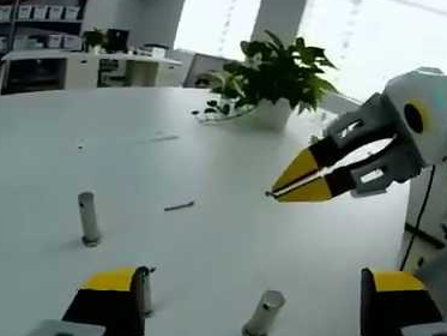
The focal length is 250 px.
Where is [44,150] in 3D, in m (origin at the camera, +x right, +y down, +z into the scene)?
(-0.377, -0.032, 0.432)

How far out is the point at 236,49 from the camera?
315.6 centimetres

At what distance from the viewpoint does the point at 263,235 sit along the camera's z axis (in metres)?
0.37

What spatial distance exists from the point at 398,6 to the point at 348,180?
266.4 cm

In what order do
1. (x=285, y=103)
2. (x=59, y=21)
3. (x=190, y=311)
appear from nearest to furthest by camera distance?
(x=190, y=311) < (x=285, y=103) < (x=59, y=21)

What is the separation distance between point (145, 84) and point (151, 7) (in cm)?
253.0

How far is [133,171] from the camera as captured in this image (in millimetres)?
449

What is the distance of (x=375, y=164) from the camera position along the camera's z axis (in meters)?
0.19

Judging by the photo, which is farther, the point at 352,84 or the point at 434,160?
the point at 352,84

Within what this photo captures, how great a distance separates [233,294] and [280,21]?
9.787 feet

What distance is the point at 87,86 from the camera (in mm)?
2525

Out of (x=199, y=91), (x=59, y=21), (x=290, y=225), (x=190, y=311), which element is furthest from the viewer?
(x=59, y=21)

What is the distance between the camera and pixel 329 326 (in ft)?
0.75

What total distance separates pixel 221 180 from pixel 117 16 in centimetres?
547.9

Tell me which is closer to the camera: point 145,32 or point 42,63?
point 42,63

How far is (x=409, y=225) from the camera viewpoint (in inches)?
74.63

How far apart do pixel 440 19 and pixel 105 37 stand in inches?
148.91

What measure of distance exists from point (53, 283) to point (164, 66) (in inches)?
128.89

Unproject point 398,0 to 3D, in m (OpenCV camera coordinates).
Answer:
(1.673, -1.652, 1.635)

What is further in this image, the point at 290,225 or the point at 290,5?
the point at 290,5

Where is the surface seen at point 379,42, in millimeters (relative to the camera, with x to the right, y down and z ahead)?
(1486, -1221, 1901)

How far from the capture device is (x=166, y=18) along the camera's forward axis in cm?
413.4

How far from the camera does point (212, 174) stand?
514mm
